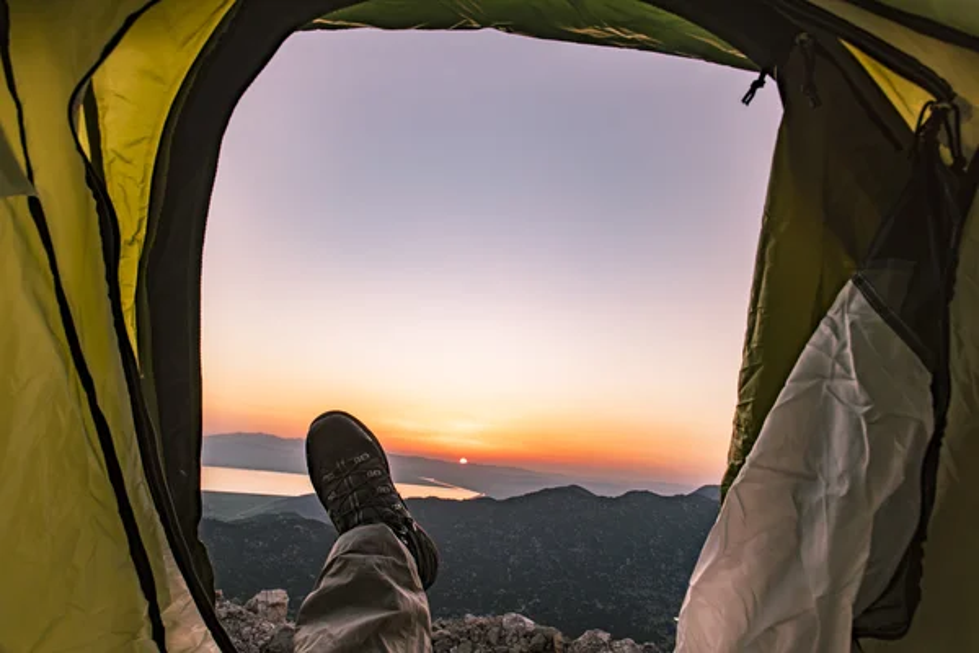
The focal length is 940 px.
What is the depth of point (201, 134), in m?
0.984
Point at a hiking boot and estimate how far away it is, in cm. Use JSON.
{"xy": [363, 487], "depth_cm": 125.7}
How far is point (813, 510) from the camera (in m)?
0.804
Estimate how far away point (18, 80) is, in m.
0.745
